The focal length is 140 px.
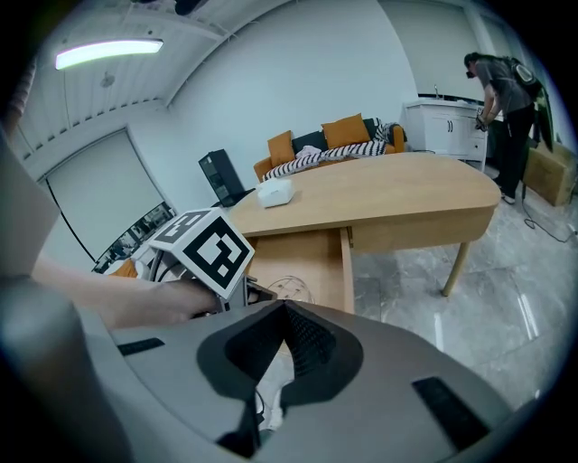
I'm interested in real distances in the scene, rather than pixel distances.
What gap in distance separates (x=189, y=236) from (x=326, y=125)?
6.494 feet

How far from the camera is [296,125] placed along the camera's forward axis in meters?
1.638

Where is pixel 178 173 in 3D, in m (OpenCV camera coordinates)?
(-2.183, -1.257, 2.237)

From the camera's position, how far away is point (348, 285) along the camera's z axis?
222mm

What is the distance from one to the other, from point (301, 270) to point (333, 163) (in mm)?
1317

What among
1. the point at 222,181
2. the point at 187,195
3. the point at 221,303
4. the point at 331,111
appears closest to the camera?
the point at 221,303

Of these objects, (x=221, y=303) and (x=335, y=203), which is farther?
(x=335, y=203)

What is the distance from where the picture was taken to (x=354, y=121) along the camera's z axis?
1.257 metres

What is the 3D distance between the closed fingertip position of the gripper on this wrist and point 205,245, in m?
0.076

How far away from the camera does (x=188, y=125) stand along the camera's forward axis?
6.479ft

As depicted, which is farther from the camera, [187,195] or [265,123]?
[187,195]

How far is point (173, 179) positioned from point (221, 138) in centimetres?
125.1

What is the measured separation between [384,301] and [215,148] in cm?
315.7

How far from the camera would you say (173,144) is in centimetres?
204.4

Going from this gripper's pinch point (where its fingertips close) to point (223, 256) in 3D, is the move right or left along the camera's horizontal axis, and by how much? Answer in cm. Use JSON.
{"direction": "left", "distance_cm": 5.1}

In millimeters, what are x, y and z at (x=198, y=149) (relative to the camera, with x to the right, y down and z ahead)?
(-1818, -1778, 2304)

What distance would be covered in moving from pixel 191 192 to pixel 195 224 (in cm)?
321.9

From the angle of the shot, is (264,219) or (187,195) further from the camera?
(187,195)

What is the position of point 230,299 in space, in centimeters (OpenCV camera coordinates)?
(-5.3, 6.4, 12.1)

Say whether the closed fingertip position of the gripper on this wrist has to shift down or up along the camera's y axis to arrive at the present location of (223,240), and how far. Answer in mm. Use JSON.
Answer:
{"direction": "up", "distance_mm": 48}

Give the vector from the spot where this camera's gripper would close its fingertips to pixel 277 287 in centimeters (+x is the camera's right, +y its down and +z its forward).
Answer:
(-1.3, 8.6, 24.3)

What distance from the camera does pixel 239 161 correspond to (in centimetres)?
228.7

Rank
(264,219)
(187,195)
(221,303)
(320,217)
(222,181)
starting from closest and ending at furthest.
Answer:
(221,303) < (320,217) < (264,219) < (222,181) < (187,195)

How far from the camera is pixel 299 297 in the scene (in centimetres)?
30.8

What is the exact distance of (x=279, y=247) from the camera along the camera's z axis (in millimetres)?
428

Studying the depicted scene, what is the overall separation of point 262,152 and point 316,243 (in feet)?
7.344

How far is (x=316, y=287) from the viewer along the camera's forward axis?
30.6 centimetres
